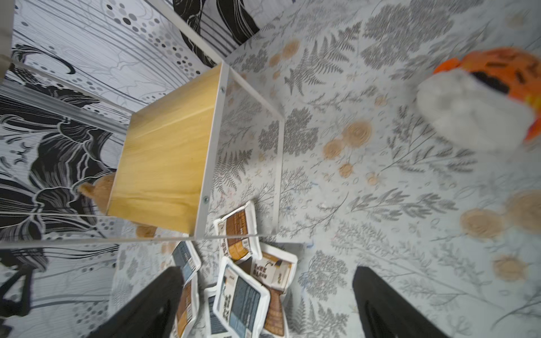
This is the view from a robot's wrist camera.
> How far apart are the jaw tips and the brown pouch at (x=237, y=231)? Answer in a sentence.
That's about 10.1 inches.
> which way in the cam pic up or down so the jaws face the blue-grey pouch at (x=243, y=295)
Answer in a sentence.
It has to go down to point at the blue-grey pouch at (x=243, y=295).
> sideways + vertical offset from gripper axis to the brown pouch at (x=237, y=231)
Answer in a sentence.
In the gripper's own frame, pointing the fingers straight at the brown pouch at (x=237, y=231) calls for a shift of 2.3 inches left and 6.2 inches down.
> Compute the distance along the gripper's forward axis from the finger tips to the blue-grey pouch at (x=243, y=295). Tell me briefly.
Roughly 4.8 inches.
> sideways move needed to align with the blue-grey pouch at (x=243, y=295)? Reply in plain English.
1.6 inches left to line up with the blue-grey pouch at (x=243, y=295).
